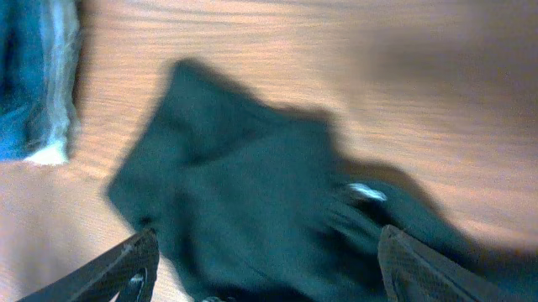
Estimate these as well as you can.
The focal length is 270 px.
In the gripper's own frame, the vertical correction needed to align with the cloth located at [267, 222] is 9.5 centimetres down.
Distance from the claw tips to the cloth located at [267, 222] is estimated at 16.2 centimetres.
